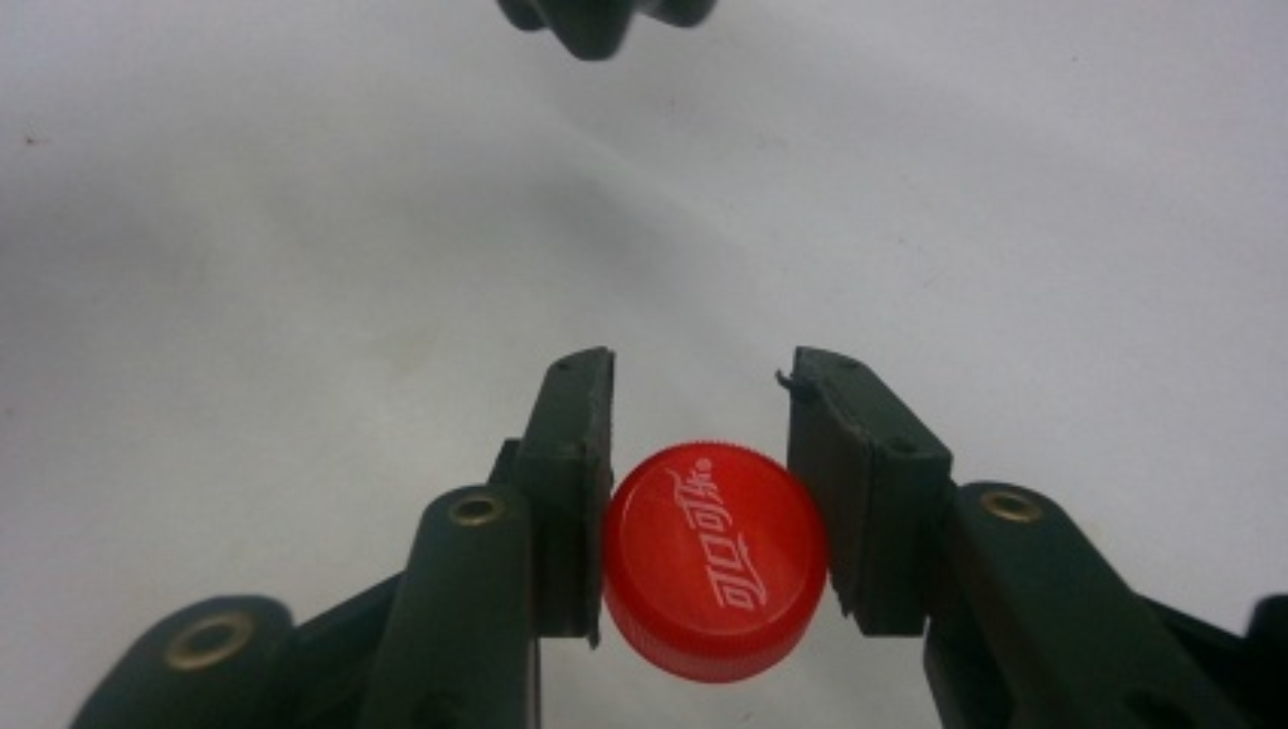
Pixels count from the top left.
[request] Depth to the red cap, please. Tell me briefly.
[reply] Depth: 7.2 cm.
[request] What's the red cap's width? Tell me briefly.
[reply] Best guess: 2.4 cm.
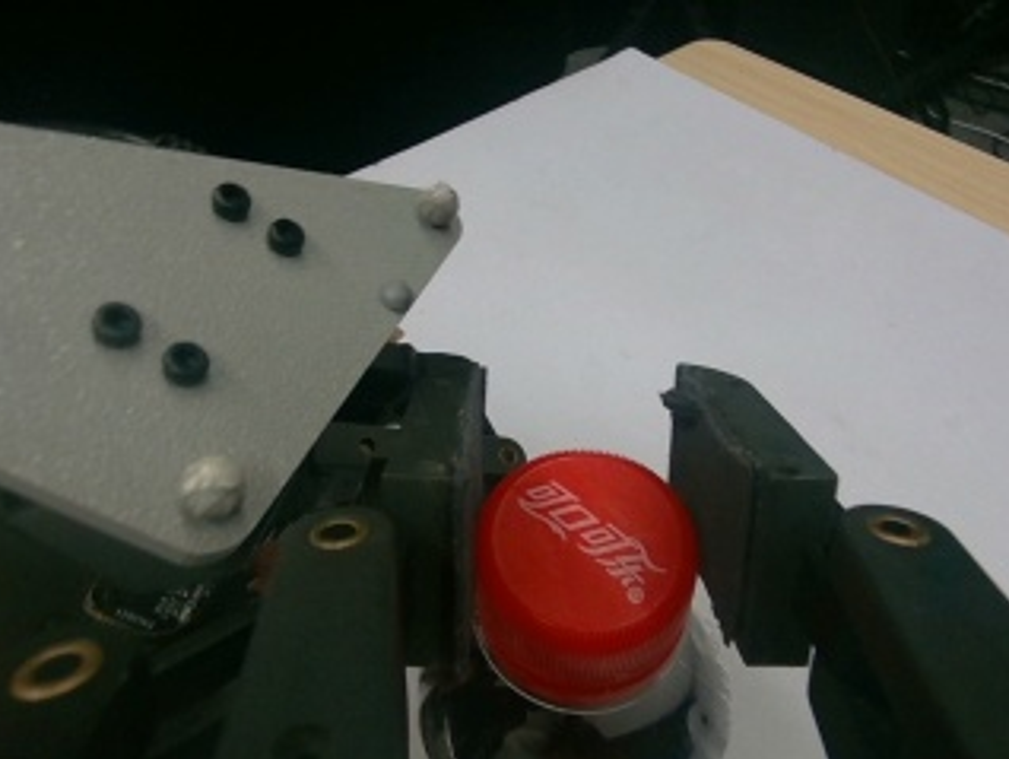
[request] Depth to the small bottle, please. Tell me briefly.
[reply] Depth: 8.8 cm.
